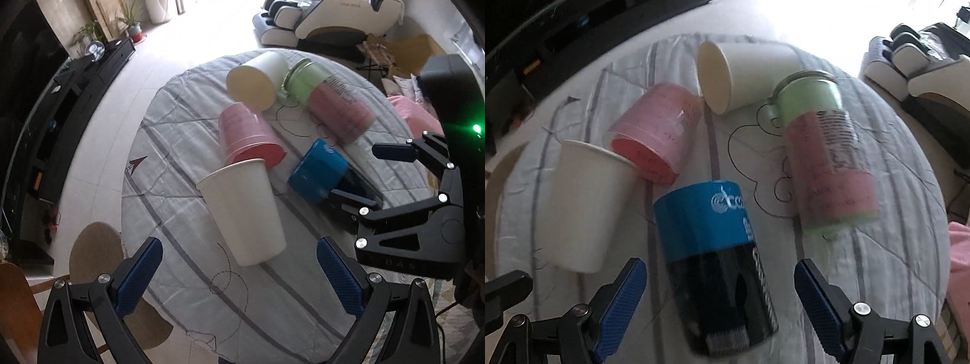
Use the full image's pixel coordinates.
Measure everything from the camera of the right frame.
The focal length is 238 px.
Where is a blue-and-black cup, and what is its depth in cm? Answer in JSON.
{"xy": [716, 261], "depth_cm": 12.9}
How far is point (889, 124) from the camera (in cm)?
23.3
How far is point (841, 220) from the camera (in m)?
0.14
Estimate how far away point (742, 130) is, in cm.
22.1
